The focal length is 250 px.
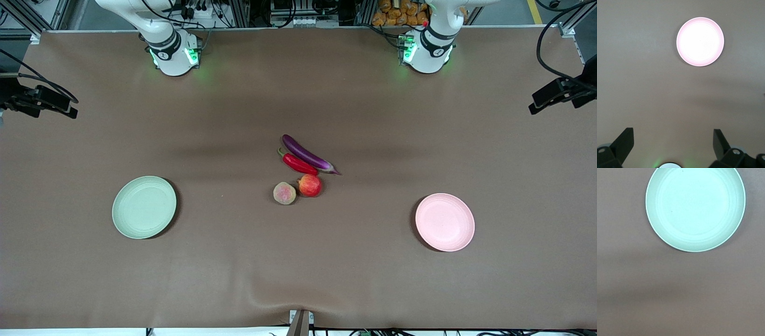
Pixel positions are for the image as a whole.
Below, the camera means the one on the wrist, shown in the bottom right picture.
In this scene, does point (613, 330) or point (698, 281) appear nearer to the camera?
point (698, 281)

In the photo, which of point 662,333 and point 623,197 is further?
point 662,333

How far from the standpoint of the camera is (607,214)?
608 mm

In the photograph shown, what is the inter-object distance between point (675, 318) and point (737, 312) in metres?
0.16

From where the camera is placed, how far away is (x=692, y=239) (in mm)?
586

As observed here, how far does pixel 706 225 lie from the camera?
23.00 inches

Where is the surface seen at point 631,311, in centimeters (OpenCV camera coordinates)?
(-13.2, 15.7, 63.7)

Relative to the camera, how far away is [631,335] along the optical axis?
647 mm

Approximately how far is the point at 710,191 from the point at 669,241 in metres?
0.15

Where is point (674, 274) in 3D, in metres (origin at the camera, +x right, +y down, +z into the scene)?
(-0.017, 0.058, 0.613)

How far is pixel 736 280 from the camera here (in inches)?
23.60

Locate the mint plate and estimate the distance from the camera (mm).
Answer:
[695,200], 581 mm

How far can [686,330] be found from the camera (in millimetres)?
629

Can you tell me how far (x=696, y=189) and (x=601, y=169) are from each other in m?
0.23

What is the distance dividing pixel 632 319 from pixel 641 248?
0.19 meters

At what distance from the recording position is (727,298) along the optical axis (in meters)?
0.61

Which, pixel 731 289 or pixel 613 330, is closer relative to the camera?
pixel 731 289

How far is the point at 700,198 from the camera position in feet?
1.90
